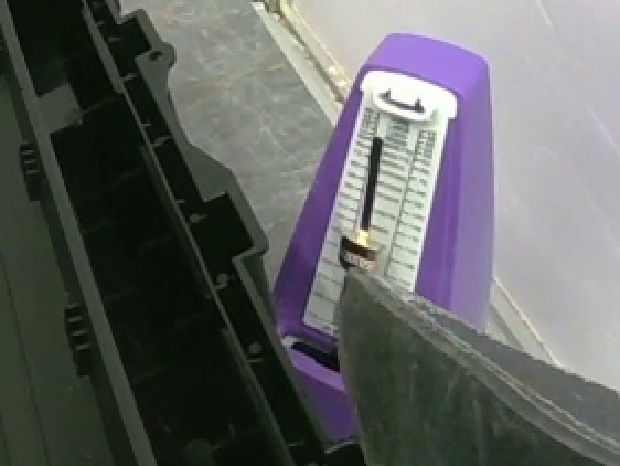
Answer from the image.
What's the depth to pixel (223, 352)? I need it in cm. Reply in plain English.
Depth: 30.5 cm.

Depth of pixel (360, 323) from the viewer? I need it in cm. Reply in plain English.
It's roughly 14.5 cm from the lens.

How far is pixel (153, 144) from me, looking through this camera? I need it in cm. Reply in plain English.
35.6 cm.

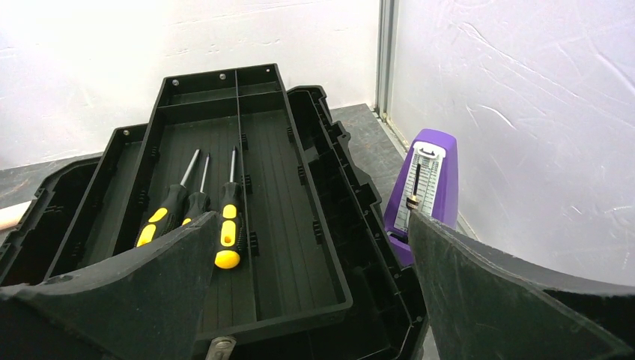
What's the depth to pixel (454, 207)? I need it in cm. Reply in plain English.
Depth: 39.0 cm.

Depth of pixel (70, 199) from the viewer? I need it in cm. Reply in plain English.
It's roughly 49.4 cm from the lens.

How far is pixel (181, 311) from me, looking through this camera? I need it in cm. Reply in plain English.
10.8 cm.

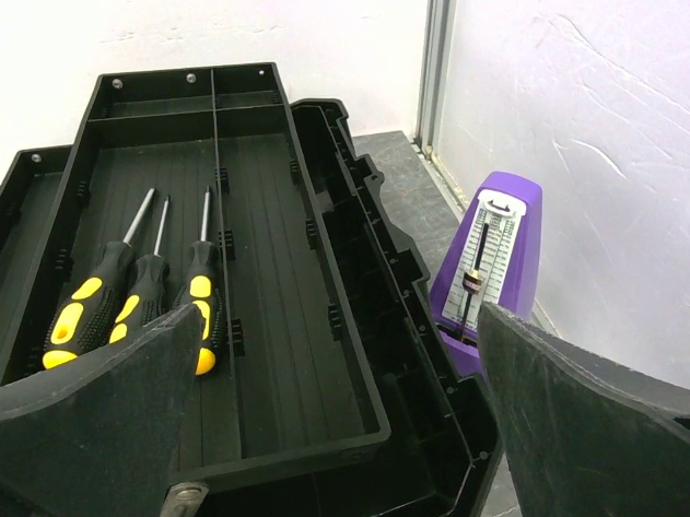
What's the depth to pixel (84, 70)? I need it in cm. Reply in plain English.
Depth: 61.6 cm.

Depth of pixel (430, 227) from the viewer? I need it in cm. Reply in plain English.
It's roughly 59.7 cm from the lens.

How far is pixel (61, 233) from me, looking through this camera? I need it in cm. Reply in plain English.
27.4 cm.

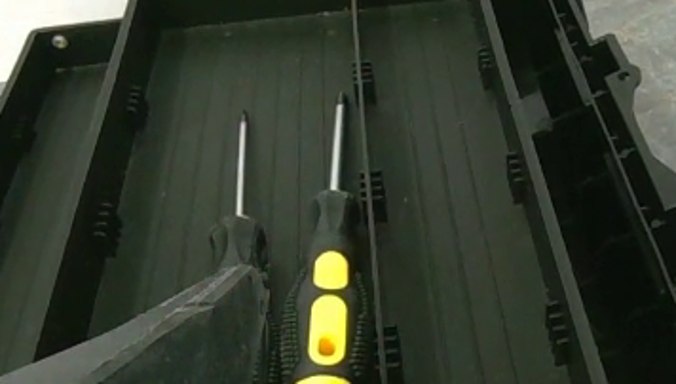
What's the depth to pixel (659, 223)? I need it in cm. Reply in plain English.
Depth: 30.4 cm.

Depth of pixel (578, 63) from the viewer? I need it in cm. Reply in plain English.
It's roughly 38.8 cm from the lens.

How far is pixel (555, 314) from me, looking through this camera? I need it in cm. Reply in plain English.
23.8 cm.

